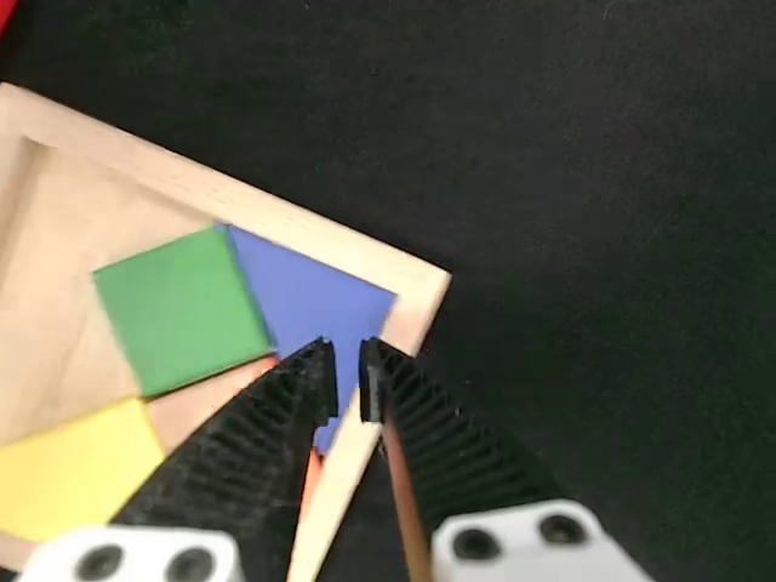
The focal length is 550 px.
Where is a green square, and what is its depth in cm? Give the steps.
Location: (187, 321)
Opposite edges: (118, 336), (246, 287)
Size in the image = √((246 − 118)² + (336 − 287)²) = 137 px
True size ≈ 3.5 cm
Distance from the camera = focal length × true size / size in the image = 550 × 3.5 / 137 = 14.1 cm
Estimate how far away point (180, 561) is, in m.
0.07
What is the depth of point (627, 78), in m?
0.15
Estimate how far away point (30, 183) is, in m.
0.15
